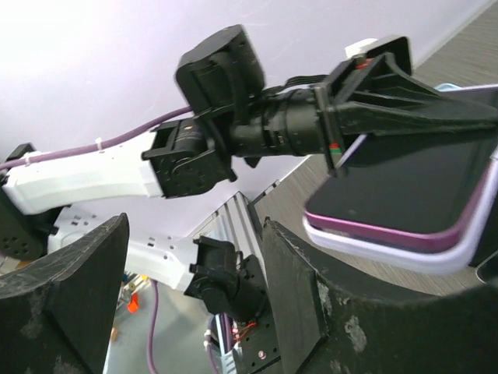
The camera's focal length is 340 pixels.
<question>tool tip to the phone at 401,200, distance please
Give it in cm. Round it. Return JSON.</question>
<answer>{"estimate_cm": 10}</answer>
